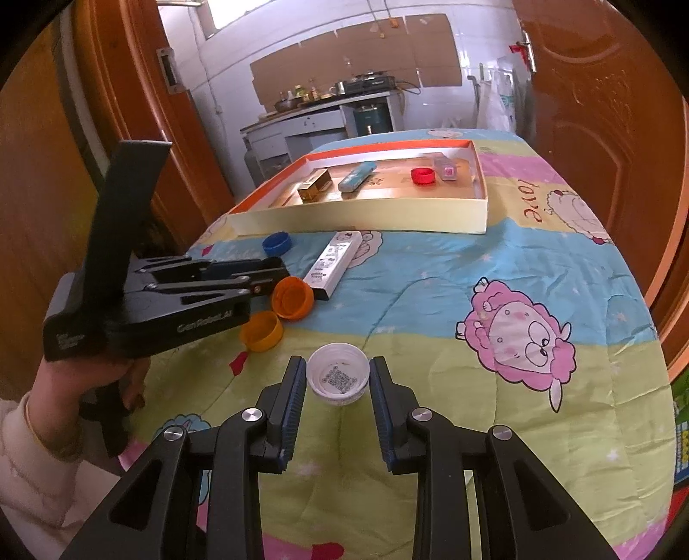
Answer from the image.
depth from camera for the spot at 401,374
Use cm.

13.7 centimeters

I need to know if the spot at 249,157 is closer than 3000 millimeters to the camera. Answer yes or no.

yes

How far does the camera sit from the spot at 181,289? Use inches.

5.3 inches

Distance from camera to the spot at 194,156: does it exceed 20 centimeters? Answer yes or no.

yes

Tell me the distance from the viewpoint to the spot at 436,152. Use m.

0.356 meters

